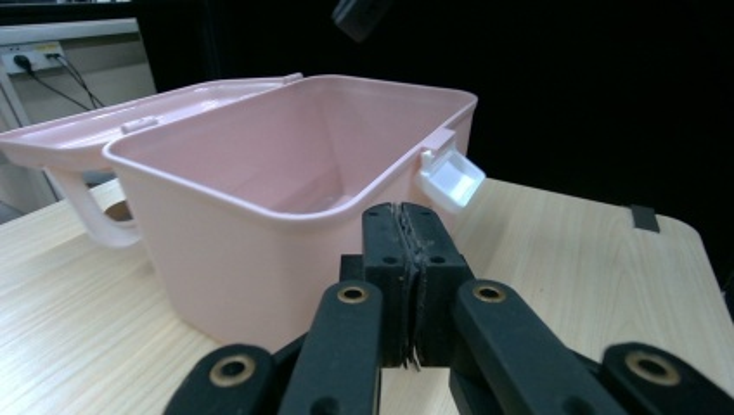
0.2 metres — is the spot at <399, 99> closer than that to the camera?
No.
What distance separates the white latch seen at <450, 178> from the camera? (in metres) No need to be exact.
0.21 metres or so.
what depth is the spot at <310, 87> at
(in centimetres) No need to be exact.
35 centimetres or so.
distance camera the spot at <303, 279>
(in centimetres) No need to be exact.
16 centimetres or so.
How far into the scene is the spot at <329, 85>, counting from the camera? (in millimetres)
358 millimetres or so.
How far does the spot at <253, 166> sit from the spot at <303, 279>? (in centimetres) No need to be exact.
~18 centimetres
